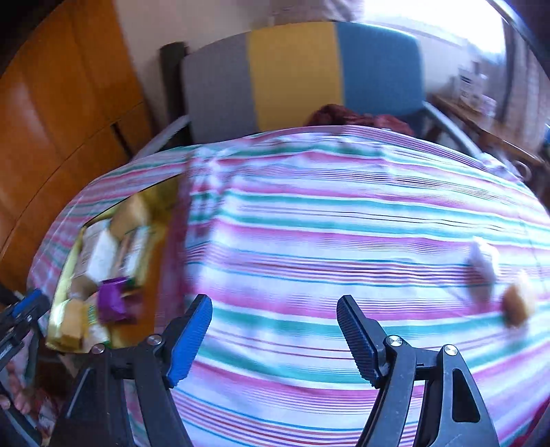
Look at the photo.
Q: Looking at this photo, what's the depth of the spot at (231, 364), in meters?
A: Approximately 0.174 m
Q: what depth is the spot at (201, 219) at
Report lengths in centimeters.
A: Approximately 30.8 cm
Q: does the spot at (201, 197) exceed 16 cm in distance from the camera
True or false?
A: True
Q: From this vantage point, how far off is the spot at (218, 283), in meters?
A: Approximately 0.232 m
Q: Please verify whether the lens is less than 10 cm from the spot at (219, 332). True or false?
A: False
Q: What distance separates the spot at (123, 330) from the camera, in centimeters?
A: Approximately 21.1 cm
